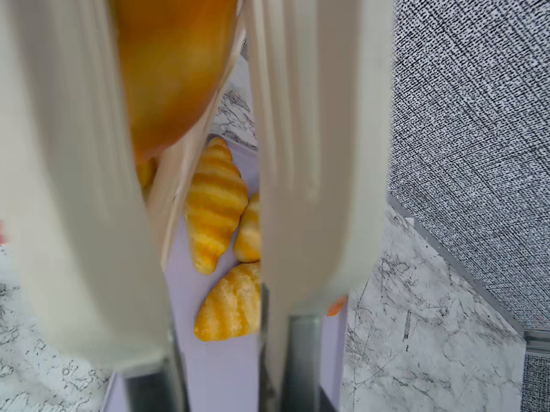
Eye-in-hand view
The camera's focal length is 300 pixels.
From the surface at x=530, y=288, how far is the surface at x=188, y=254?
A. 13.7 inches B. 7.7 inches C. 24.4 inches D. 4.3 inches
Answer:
C
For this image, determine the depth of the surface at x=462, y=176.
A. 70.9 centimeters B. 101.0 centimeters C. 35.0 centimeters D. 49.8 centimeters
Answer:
D
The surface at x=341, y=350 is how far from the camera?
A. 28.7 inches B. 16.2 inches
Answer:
B
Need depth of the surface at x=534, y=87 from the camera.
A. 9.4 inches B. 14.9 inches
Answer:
B
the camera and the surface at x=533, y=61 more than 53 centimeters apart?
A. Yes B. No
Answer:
B
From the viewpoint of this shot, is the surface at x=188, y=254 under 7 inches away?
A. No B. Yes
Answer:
A
